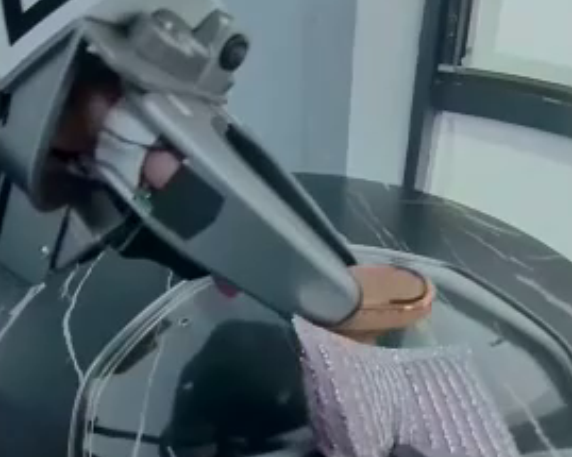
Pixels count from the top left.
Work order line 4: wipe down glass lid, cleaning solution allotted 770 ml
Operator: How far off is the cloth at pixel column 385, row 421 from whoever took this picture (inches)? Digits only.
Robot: 3.5
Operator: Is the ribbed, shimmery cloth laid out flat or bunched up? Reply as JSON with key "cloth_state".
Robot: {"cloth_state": "bunched up"}
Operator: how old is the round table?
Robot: Can't tell from a photo.
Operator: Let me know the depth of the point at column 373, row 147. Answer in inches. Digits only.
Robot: 24.6
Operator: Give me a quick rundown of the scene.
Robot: A grey gripper reaches over a dark, white-veined round table, with its tip at a copper-coloured knob on a clear glassy piece. A pale purple, sparkly ribbed cloth is in front of it. Behind the table are light walls and a dark frame.
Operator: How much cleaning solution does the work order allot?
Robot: 770 ml
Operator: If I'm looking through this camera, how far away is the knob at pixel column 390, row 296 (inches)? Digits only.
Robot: 5.0
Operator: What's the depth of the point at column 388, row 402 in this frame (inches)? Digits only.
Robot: 3.7
